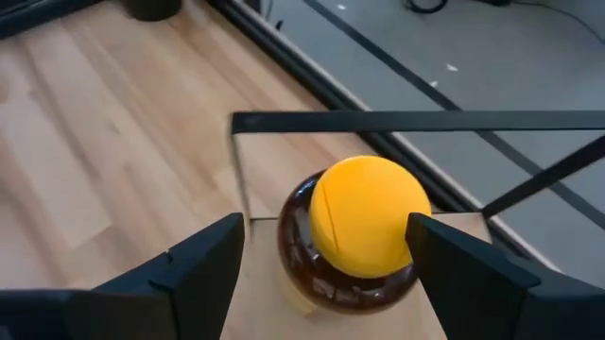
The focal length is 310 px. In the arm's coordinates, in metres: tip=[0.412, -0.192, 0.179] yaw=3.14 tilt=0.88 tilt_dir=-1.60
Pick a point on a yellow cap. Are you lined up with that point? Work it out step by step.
Yellow cap: at (369, 193)
Spot straight below the gripper: (327, 230)
Error right in the picture ≈ 0.017 m
Error up in the picture ≈ 0.015 m
Picture right, in the arm's axes = (cos(yaw), sin(yaw)) = (cos(3.14), sin(3.14)) = (-1.000, 0.002)
Picture up, in the arm's axes = (-sin(yaw), cos(yaw)) = (-0.002, -1.000)
Move = error right * picture right + error up * picture up = 0.017 * (-1.000, 0.002) + 0.015 * (-0.002, -1.000) = (-0.017, -0.015) m
New position = tip + move = (0.412, -0.192) + (-0.017, -0.015) = (0.395, -0.207) m
Length of the move = sqrt((-0.017)^2 + (-0.015)^2) = 0.023 m
Lined up (within 0.02 m)? 0.023 >= 0.02, so no
